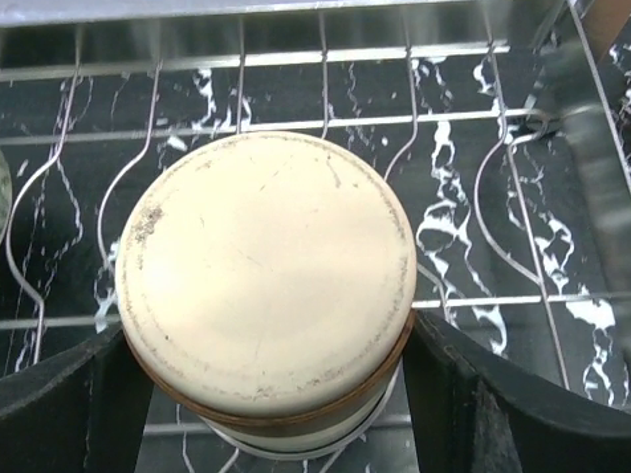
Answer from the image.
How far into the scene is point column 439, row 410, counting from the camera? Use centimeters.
The depth of point column 439, row 410 is 11.6 centimeters.
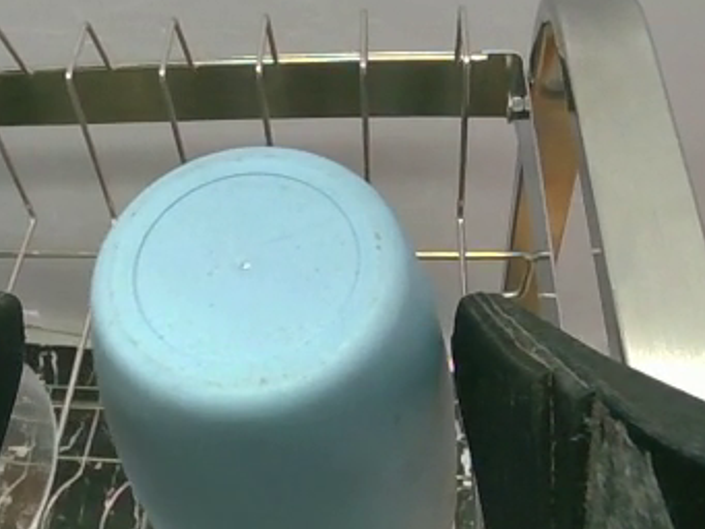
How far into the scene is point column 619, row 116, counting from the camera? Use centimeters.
The depth of point column 619, row 116 is 18.0 centimeters.
